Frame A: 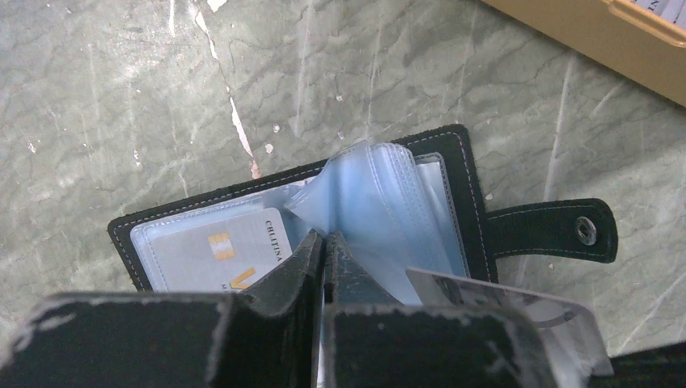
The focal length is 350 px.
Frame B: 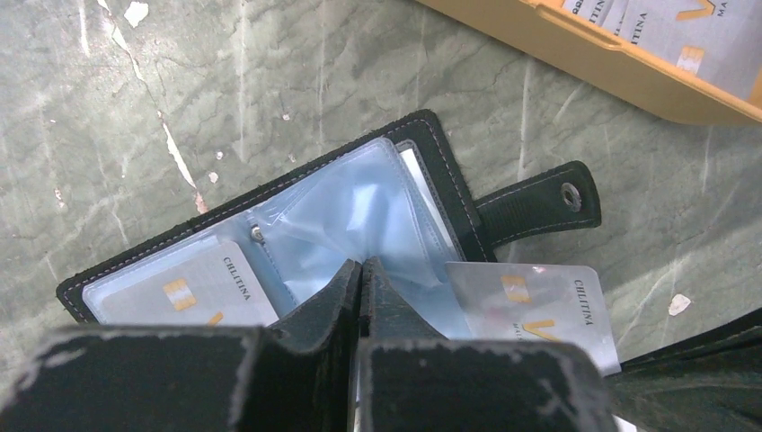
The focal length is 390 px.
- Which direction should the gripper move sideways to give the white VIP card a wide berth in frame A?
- right
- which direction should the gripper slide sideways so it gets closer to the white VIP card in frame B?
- right
